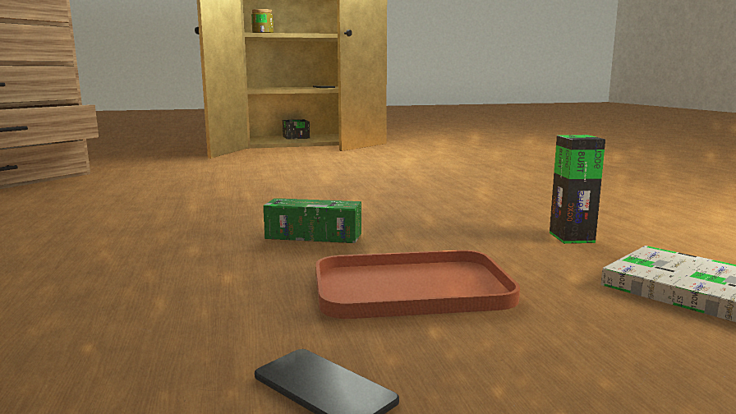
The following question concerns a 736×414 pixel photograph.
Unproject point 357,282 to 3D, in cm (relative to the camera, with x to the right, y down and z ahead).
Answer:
(-1.6, 12.0, 88.8)

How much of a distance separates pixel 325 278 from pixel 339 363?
26.6cm

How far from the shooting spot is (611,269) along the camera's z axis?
2.865 feet

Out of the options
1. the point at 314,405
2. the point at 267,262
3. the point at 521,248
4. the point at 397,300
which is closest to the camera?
the point at 314,405

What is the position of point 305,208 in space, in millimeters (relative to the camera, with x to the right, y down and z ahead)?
(-123, 2, 1100)

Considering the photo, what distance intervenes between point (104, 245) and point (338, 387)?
2.326ft

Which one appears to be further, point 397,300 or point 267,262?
point 267,262

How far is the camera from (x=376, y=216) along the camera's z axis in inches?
51.29

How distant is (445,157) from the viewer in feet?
7.16

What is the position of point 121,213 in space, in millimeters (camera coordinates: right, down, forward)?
(-583, 17, 1331)

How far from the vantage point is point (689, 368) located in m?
0.64

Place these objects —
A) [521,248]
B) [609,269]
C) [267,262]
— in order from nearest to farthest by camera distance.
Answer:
[609,269] → [267,262] → [521,248]

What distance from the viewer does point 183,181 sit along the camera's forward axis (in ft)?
5.62

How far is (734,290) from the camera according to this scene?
0.79m

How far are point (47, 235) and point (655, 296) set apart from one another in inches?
44.83

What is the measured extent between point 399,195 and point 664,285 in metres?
0.80

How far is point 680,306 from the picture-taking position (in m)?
0.80

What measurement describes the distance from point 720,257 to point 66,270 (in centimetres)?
115.1

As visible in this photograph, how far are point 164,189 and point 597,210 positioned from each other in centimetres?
115.2

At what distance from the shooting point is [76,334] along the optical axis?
0.72 metres

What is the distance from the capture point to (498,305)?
2.595 feet

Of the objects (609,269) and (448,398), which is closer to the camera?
(448,398)

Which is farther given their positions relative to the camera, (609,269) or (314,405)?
(609,269)
